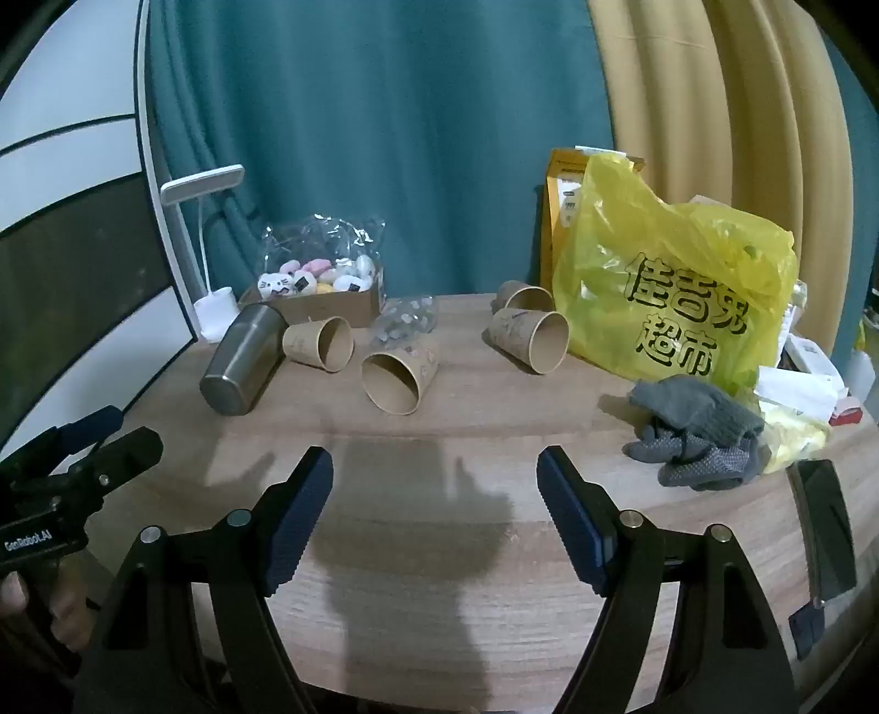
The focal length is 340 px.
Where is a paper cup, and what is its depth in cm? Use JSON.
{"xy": [526, 345], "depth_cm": 36.4}
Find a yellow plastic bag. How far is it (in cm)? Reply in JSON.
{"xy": [660, 288], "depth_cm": 32.4}
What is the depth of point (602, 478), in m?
0.256
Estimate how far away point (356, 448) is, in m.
0.319
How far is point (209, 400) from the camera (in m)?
0.351
